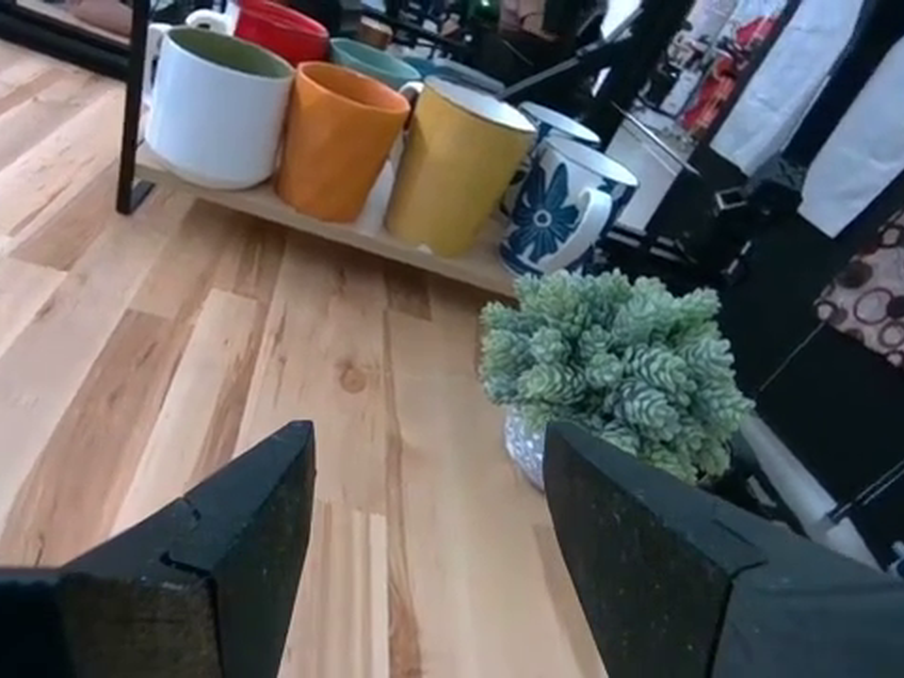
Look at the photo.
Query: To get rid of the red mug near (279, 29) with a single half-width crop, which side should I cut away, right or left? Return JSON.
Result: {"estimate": "left"}
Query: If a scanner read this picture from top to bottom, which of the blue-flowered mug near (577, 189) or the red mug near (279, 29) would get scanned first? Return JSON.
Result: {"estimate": "the red mug"}
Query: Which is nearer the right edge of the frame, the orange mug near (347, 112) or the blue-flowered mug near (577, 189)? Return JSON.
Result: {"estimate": "the blue-flowered mug"}
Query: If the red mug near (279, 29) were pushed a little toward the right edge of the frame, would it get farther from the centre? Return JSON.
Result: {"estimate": "no"}
